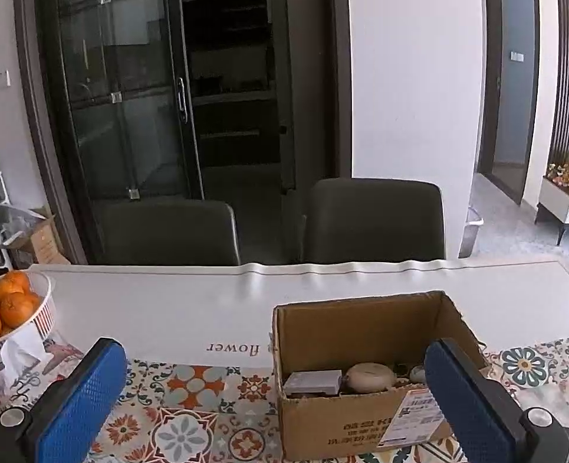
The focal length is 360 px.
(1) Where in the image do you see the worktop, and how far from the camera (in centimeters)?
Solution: [174, 304], 70.6 centimeters
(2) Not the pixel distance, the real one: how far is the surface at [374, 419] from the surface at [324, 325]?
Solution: Around 15.1 centimeters.
